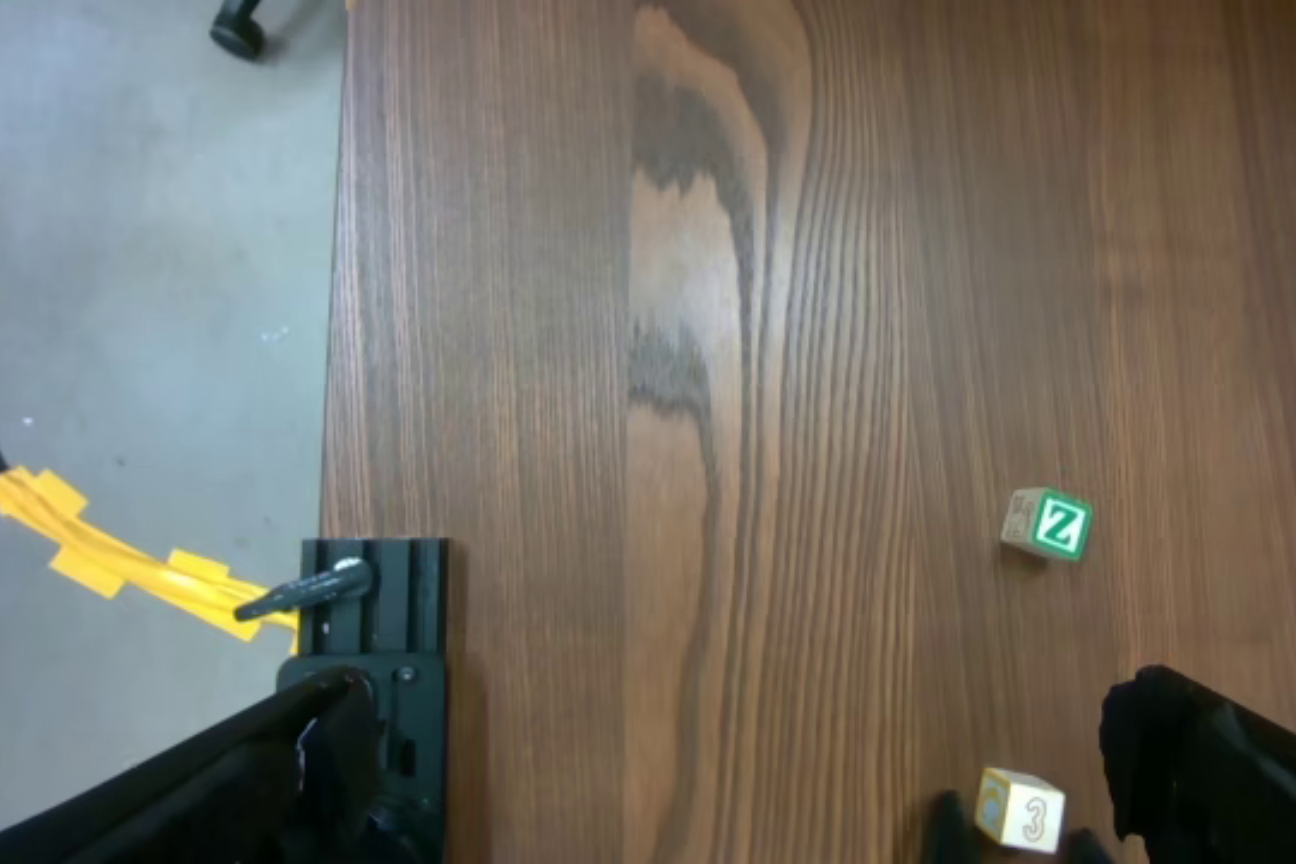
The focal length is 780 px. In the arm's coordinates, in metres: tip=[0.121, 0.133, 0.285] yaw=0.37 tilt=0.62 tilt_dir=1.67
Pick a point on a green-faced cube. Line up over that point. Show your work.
Green-faced cube: at (1047, 524)
Where the gripper would land: (637, 580)
Gap right in the picture ≈ 0.206 m
Gap up in the picture ≈ 0.030 m
Picture right, in the arm's axes = (cos(yaw), sin(yaw)) = (cos(0.37), sin(0.37)) = (0.932, 0.362)
Picture up, in the arm's axes = (-sin(yaw), cos(yaw)) = (-0.362, 0.932)
Move = gap right * picture right + gap up * picture up = 0.206 * (0.932, 0.362) + 0.030 * (-0.362, 0.932) = (0.181, 0.103) m
New position = tip + move = (0.121, 0.133) + (0.181, 0.103) = (0.302, 0.236) m
Length of the move = sqrt(0.181^2 + 0.103^2) = 0.208 m
Already lined up (within 0.02 m)? 0.208 >= 0.02, so no
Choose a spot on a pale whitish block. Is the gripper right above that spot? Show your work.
Pale whitish block: at (1026, 824)
Where the gripper would land: (637, 580)
Gap right in the picture ≈ 0.176 m
Gap up in the picture ≈ -0.108 m
Picture right, in the arm's axes = (cos(yaw), sin(yaw)) = (cos(0.37), sin(0.37)) = (0.932, 0.362)
Picture up, in the arm's axes = (-sin(yaw), cos(yaw)) = (-0.362, 0.932)
Move = gap right * picture right + gap up * picture up = 0.176 * (0.932, 0.362) + (-0.108) * (-0.362, 0.932) = (0.203, -0.037) m
New position = tip + move = (0.121, 0.133) + (0.203, -0.037) = (0.324, 0.096) m
Length of the move = sqrt(0.203^2 + (-0.037)^2) = 0.206 m
Lined up (within 0.02 m)? 0.206 >= 0.02, so no
